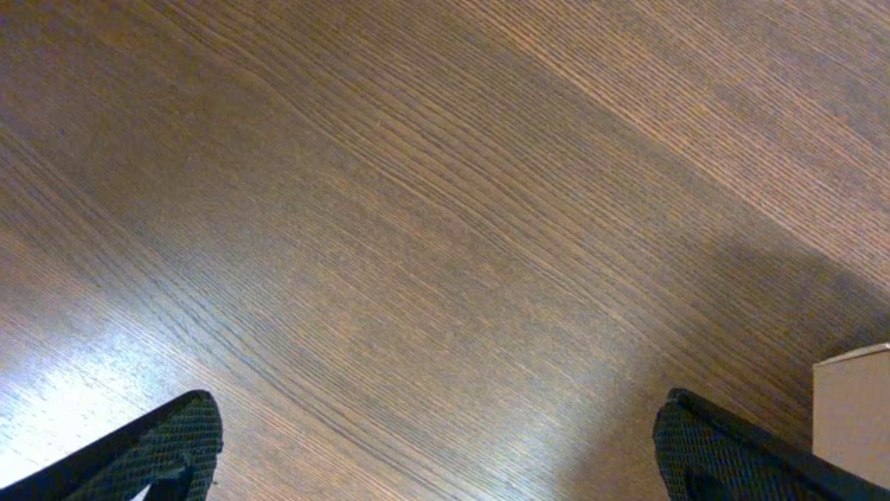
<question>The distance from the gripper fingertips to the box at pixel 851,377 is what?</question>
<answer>10.4 in</answer>
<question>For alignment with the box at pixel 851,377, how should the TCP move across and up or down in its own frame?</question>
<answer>right: 8.6 in, down: 3.7 in</answer>
